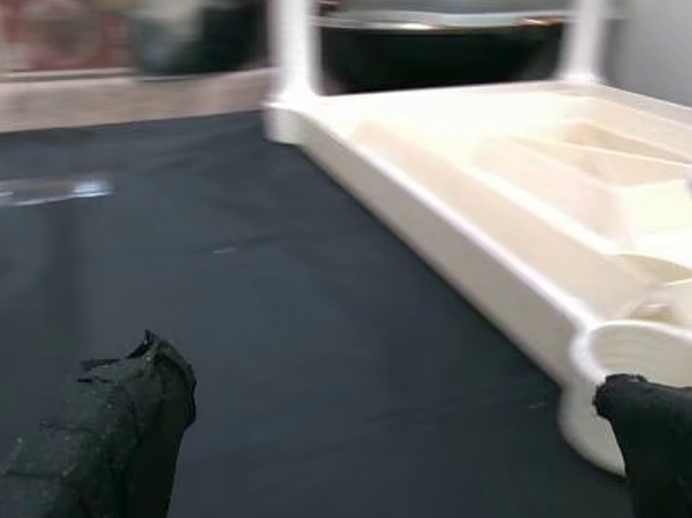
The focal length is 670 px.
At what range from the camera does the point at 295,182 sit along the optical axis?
1.818ft

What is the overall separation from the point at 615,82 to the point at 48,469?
3.181 feet

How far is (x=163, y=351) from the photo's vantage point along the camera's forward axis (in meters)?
0.093

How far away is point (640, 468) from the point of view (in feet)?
0.292

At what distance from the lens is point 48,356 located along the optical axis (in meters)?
0.326

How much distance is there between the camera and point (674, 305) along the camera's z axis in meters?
0.286

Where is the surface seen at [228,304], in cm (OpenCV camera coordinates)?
(-6.5, 2.6, 37.0)

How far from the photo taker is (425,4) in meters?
0.822

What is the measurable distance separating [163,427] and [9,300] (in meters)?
0.335

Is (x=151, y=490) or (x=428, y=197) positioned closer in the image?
(x=151, y=490)

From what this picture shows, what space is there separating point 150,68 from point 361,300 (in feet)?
2.587

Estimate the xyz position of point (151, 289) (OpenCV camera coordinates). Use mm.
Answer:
(-112, 18, 388)

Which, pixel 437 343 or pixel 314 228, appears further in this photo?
pixel 314 228

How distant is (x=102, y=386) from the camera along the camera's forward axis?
3.17 inches

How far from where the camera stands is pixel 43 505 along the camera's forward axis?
6.0 cm

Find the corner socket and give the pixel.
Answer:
(633, 371)

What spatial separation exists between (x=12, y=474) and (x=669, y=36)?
0.927 m

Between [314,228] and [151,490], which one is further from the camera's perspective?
[314,228]
